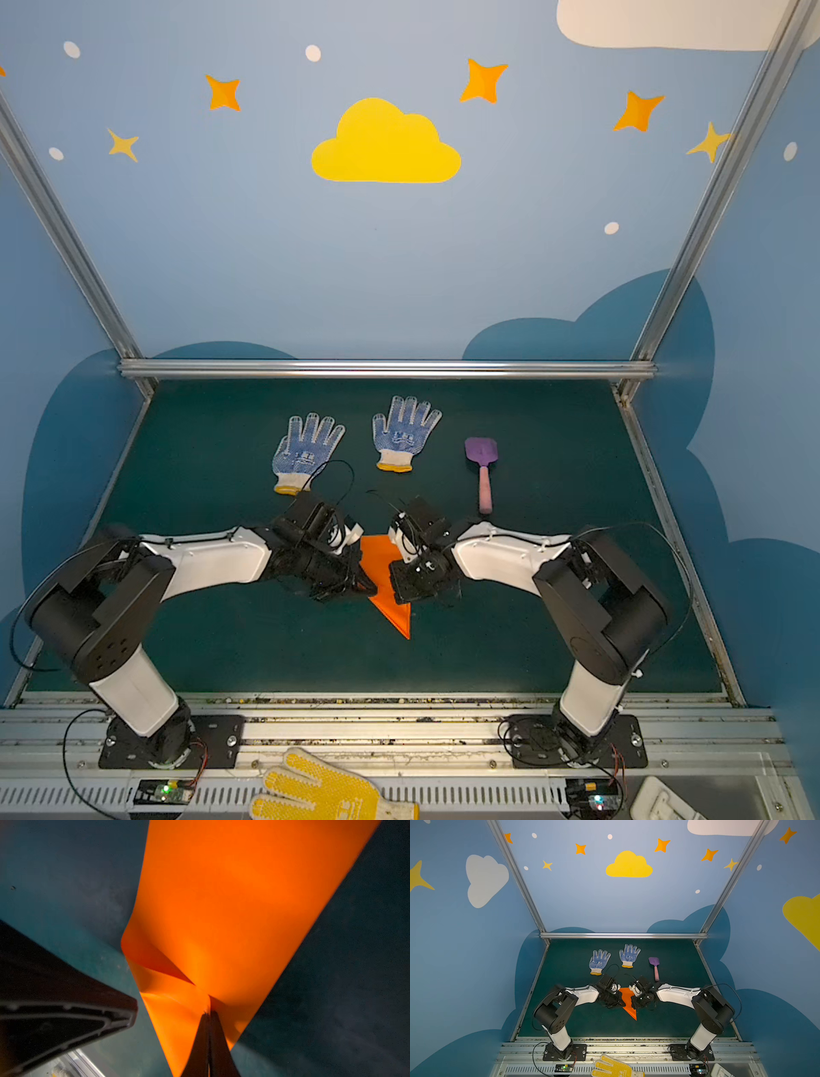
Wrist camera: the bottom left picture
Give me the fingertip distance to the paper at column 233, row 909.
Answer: 7.0 centimetres
